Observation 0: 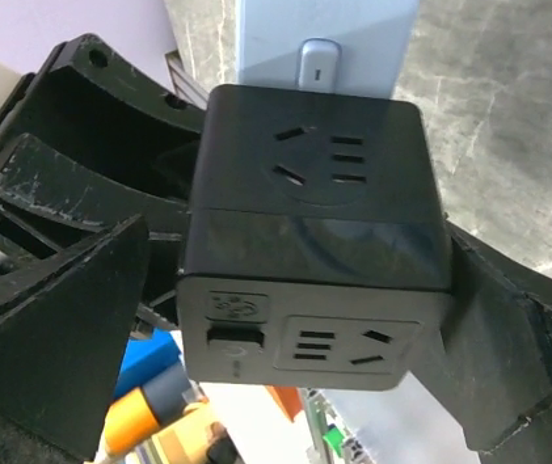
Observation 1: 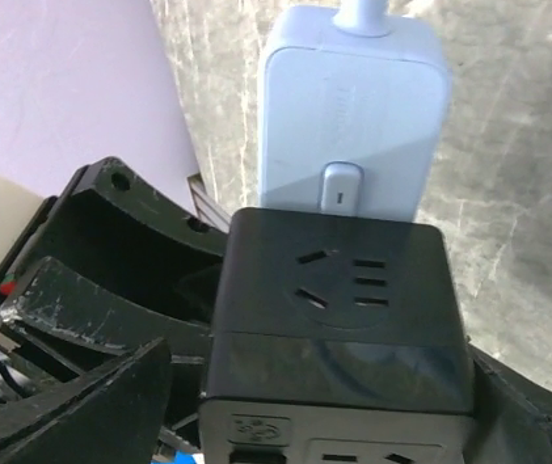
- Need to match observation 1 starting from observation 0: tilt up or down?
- Up.
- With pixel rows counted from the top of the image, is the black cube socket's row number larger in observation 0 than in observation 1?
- No.
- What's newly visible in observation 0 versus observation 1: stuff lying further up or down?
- Down.
